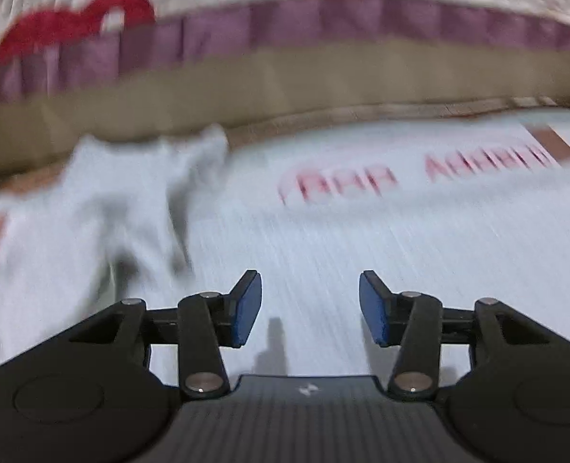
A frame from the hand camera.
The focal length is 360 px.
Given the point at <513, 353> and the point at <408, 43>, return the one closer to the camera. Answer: point at <513, 353>
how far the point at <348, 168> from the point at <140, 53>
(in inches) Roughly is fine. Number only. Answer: 9
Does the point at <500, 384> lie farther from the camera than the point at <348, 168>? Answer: no
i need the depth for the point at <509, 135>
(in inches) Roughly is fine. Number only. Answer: 14
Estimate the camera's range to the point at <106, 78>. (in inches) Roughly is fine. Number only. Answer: 11
